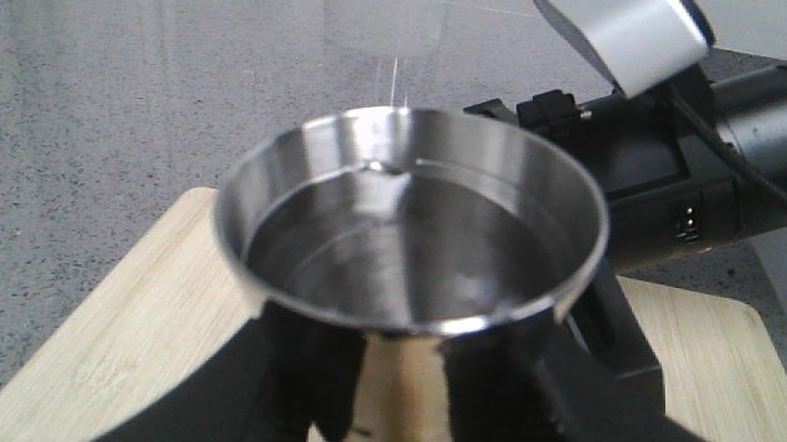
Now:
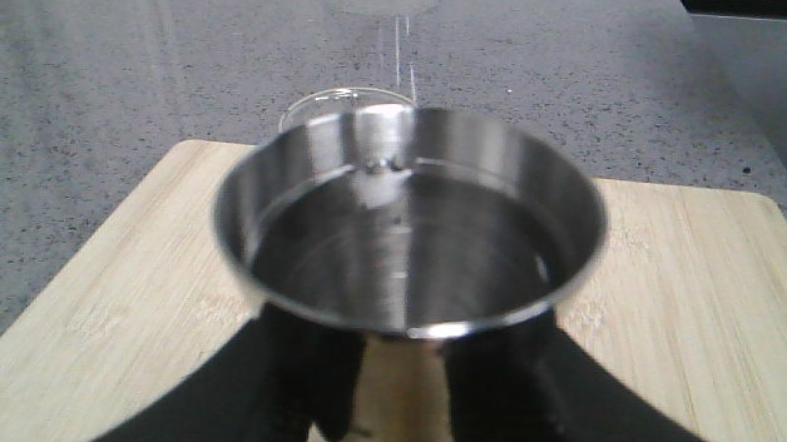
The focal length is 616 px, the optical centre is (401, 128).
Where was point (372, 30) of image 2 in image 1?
[380, 83]
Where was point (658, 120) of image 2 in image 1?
hidden
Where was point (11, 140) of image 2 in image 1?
[20, 163]
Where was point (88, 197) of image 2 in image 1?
[93, 233]
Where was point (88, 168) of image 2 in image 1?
[95, 201]
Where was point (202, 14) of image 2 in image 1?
[214, 46]
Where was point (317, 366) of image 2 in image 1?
on the gripper
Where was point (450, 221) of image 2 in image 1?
moved
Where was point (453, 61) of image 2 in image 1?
hidden
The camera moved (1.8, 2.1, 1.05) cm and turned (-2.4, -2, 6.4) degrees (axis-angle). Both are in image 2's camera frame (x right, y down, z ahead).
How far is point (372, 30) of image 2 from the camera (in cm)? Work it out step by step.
In image 1: (380, 83)
Lens distortion: small
Corrected for the turn = (380, 83) rotated by (2.4, 2, -6.4) degrees = (395, 58)
Disparity in y = 58 - 30 = 28 px
Pixels from centre = 58 - 128 = -70 px
Depth = (focal length × move down - pixels from centre × move ahead) / disparity = (616 × 2.1 - (-70) × 1.05) / 28 = (1293.6 - (-73.5)) / 28 = 1367.1 / 28 = 48.8 cm
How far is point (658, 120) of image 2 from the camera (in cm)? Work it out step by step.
In image 1: hidden, so can't triangulate
Depth ≈ 36.5 cm
